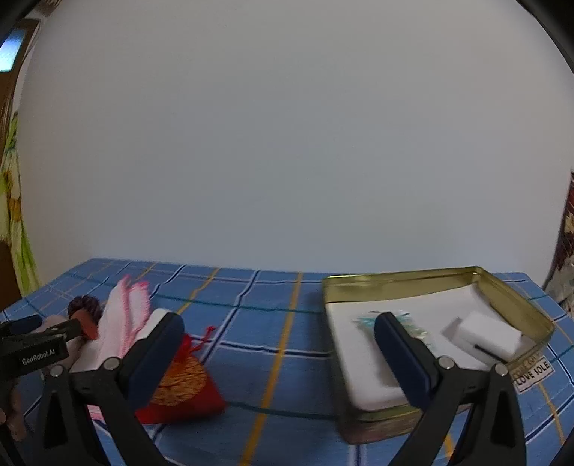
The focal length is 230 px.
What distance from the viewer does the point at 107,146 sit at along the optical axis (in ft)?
1.15

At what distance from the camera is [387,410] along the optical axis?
10.6 cm

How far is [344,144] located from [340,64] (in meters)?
0.13

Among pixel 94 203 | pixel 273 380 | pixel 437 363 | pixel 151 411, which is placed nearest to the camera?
pixel 437 363

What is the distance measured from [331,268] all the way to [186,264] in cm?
27.2

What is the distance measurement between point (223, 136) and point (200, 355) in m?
0.30

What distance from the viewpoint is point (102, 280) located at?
364mm

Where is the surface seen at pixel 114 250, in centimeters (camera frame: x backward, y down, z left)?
(-43.2, 3.6, 40.3)

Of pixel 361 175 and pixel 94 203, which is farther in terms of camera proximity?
pixel 94 203

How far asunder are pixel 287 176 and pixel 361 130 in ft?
0.43

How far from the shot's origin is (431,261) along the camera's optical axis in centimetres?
35.2

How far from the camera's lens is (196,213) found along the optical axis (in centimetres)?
37.2

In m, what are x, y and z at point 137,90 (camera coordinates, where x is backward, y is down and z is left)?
(-0.310, -0.280, 0.280)

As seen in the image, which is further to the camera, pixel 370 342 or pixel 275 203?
pixel 275 203

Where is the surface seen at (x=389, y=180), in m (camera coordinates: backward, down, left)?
(-0.319, -0.081, -0.154)

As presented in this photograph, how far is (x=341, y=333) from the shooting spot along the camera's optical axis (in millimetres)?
225

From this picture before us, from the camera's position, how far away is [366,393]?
5.87 inches

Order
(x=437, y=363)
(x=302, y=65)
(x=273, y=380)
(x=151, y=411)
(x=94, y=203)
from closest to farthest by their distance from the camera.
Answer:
(x=437, y=363)
(x=151, y=411)
(x=273, y=380)
(x=302, y=65)
(x=94, y=203)

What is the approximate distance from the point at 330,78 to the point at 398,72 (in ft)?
0.36

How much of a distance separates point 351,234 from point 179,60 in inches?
16.66

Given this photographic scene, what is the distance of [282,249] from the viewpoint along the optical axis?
0.37m

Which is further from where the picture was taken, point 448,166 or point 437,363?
point 448,166

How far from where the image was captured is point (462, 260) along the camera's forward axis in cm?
34.2
